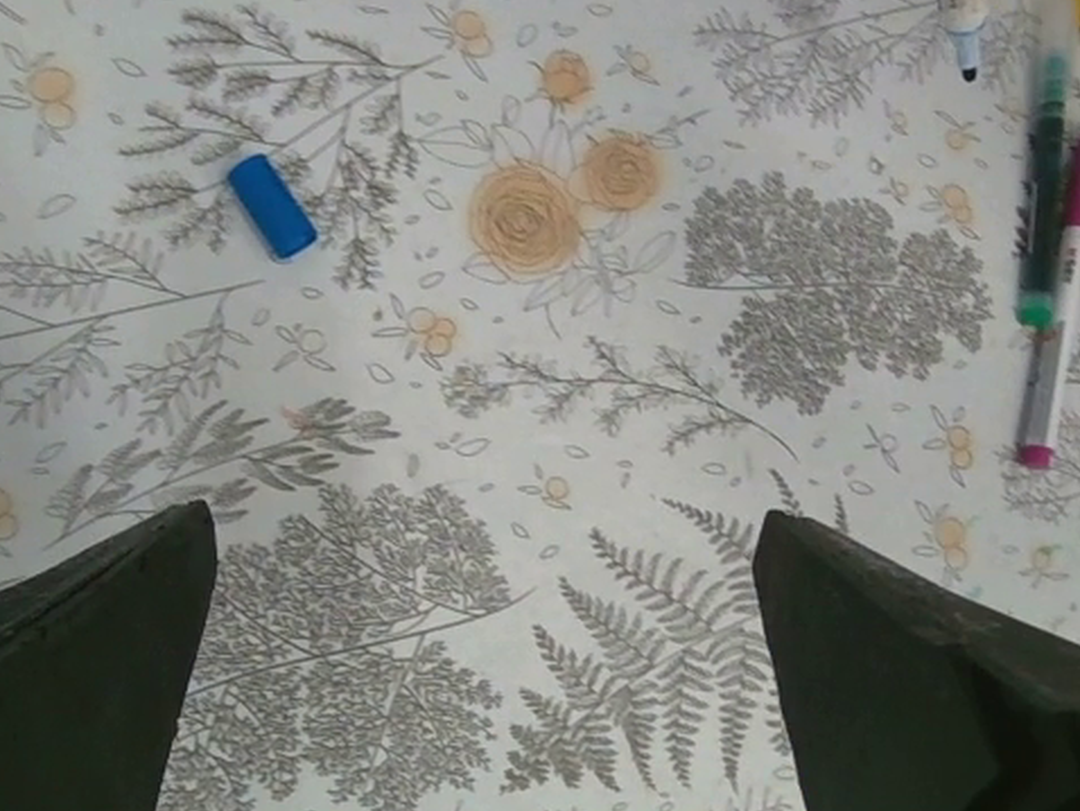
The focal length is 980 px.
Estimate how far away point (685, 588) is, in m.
0.34
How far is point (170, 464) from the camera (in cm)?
29.9
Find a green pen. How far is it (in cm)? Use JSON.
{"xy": [1060, 10], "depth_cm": 40.8}
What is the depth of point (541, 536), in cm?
32.6
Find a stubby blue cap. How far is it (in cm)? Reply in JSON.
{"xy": [256, 181], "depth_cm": 30.3}
